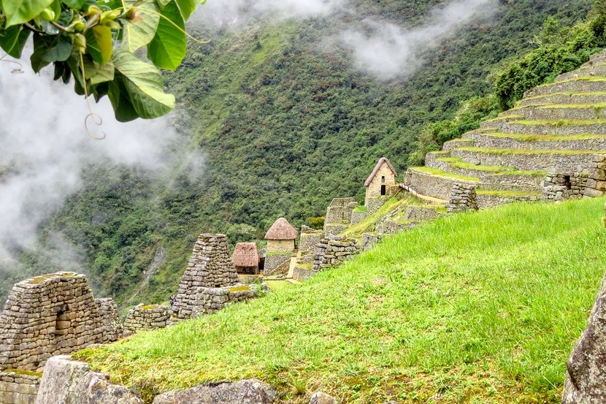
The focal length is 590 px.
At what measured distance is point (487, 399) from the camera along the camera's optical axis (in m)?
3.17

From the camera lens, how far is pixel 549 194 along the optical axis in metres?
12.2

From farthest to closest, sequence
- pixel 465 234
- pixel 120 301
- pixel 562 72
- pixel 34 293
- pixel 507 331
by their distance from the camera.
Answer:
1. pixel 120 301
2. pixel 562 72
3. pixel 34 293
4. pixel 465 234
5. pixel 507 331

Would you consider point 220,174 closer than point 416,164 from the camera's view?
No

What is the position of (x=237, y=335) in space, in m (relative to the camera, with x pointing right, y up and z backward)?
(-0.53, -1.09, -4.86)

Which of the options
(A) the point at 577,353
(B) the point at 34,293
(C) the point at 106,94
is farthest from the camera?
(B) the point at 34,293

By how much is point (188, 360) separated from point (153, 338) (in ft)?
3.49

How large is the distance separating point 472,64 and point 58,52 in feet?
220

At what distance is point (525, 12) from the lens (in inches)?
2631

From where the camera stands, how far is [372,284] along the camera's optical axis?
223 inches

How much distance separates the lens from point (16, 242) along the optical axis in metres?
57.5

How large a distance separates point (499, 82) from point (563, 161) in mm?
20659

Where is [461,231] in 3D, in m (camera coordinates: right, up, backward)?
(2.08, -0.39, -7.75)

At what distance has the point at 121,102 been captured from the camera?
1426 mm

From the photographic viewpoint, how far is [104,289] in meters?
45.8

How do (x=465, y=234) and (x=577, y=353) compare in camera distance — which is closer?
(x=577, y=353)

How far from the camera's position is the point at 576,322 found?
3.78m

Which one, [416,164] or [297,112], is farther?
[297,112]

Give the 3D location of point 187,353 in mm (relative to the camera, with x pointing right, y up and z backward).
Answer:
(-888, -1161, -4596)

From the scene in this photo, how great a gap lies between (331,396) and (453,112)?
55902mm

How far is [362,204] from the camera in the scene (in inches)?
1659

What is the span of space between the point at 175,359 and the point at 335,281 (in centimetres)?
217

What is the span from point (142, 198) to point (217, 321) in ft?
185
